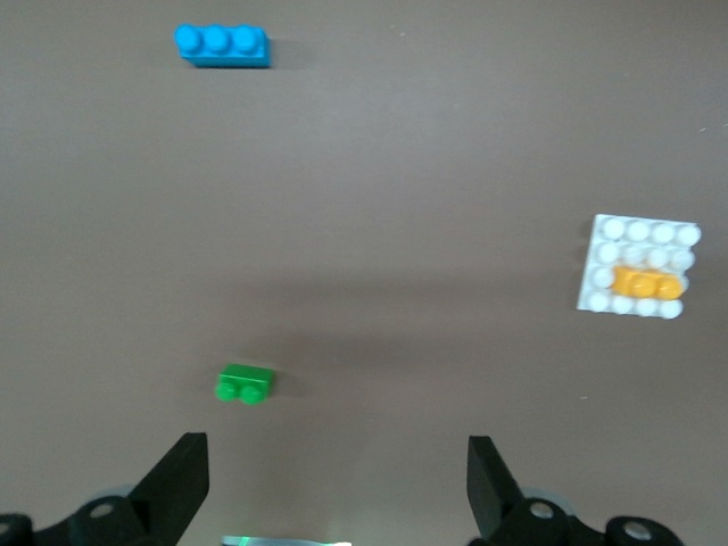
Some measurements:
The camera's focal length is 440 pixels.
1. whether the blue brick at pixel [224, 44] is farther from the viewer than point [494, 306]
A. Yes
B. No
B.
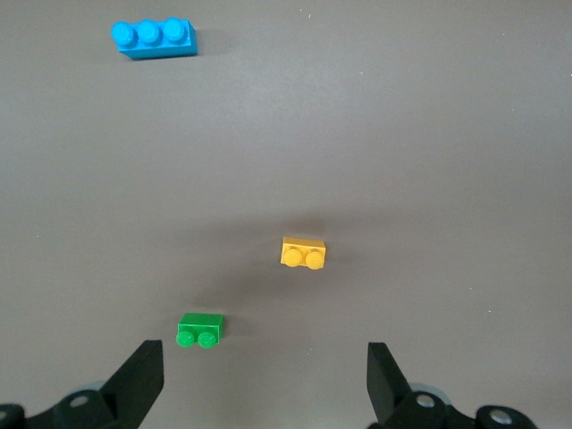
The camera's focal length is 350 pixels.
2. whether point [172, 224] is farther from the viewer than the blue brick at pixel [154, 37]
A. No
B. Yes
B.
